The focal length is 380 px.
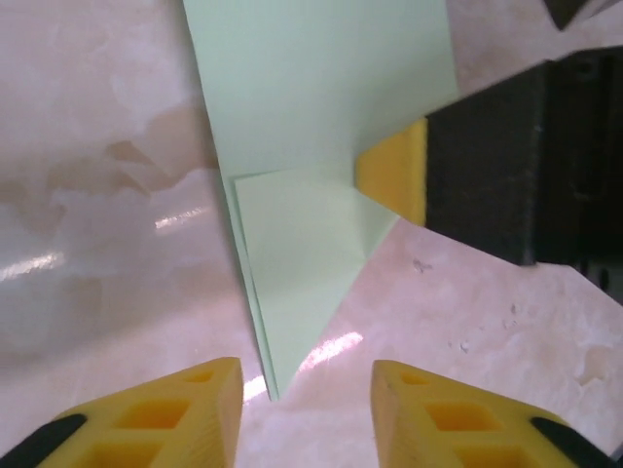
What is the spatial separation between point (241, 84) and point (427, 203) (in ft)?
0.28

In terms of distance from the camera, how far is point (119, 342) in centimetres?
13.2

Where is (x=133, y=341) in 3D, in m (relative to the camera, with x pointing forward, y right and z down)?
(0.135, -0.061, 0.037)

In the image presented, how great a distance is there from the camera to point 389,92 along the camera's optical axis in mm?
181

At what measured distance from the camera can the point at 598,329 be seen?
0.887 feet

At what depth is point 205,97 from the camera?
0.471 ft

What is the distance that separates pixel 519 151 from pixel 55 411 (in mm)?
163

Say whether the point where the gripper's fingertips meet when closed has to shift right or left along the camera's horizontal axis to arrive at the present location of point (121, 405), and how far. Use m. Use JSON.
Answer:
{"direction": "left", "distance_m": 0.034}

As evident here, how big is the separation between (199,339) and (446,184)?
103mm

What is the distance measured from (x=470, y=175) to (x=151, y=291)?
4.42 inches

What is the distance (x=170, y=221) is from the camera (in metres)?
0.14

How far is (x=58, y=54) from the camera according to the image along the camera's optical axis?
0.12m

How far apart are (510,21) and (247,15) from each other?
0.16 meters

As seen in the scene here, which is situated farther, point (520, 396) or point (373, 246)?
point (520, 396)

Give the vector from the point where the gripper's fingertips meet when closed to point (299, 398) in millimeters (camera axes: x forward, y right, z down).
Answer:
(71, -3, 35)

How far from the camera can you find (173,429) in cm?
6.1

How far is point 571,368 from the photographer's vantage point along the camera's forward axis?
0.842 ft

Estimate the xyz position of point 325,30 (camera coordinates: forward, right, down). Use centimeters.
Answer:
(16.4, 0.9, -8.9)

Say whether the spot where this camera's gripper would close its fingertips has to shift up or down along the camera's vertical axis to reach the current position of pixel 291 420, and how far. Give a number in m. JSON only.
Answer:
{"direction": "down", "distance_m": 0.044}

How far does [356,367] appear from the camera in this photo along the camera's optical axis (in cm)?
17.7

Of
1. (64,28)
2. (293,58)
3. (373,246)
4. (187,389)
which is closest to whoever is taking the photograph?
(187,389)

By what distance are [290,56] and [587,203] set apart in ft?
0.39

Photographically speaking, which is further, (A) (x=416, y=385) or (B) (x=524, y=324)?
(B) (x=524, y=324)

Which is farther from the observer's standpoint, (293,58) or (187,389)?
(293,58)

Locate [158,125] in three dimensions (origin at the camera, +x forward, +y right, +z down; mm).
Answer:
(136, -53, -40)

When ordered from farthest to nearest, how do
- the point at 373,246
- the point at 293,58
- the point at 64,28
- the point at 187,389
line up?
the point at 373,246 > the point at 293,58 > the point at 64,28 > the point at 187,389

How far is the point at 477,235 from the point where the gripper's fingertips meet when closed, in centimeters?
6.3
